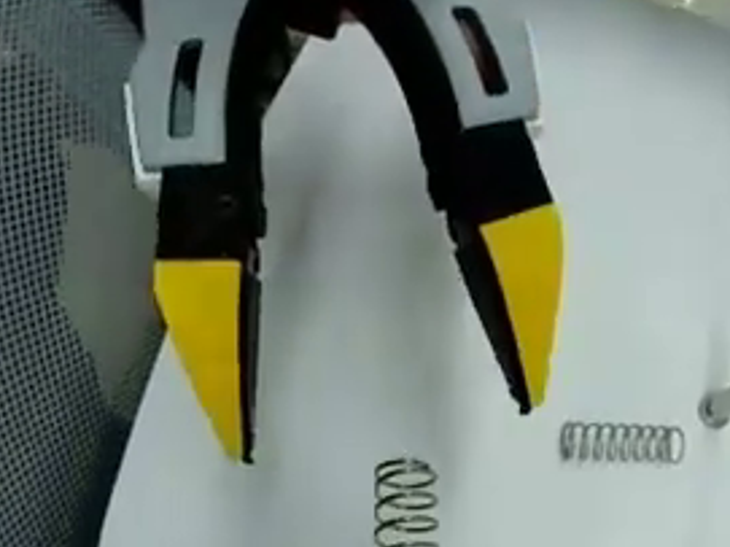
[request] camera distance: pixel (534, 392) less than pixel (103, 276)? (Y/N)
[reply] Y
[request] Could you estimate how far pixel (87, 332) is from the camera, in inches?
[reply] approximately 9.1 in
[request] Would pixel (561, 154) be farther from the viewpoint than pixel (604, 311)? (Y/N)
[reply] Y
